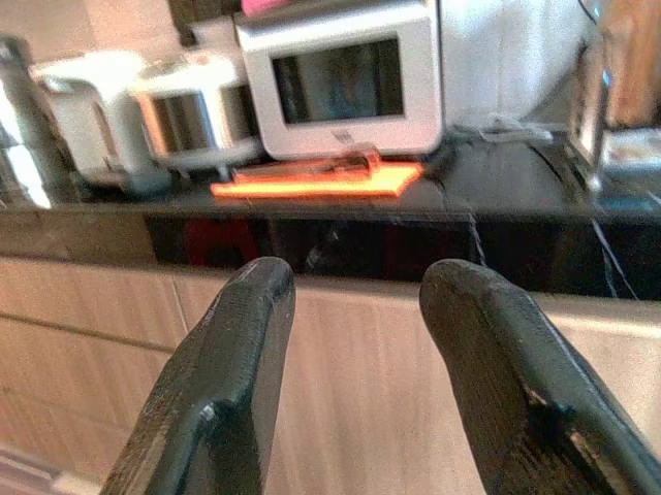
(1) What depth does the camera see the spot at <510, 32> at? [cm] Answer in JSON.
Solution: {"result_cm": 78}
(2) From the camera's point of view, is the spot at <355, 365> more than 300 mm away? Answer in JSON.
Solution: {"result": true}
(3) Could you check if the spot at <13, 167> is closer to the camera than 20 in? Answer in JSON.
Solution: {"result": false}
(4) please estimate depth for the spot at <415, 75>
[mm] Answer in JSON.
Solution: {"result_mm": 596}
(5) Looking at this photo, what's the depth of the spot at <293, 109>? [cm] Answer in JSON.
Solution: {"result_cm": 70}
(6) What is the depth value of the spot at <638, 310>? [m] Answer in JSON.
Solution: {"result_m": 0.41}
